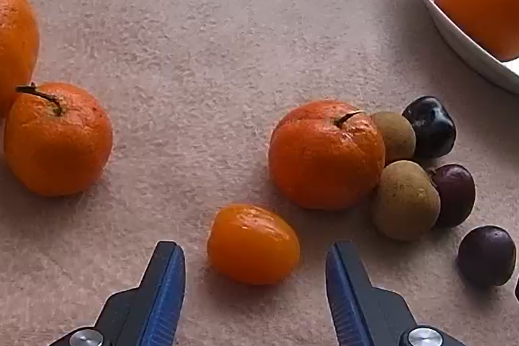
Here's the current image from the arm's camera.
Prompt: Measured side to side, is the small oval orange fruit larger than 0.07 metres? Answer yes or no.
Response: No.

Prompt: Which of the two, the pink blanket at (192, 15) or the smaller mandarin, is further from the camera?
Response: The pink blanket sits farther back.

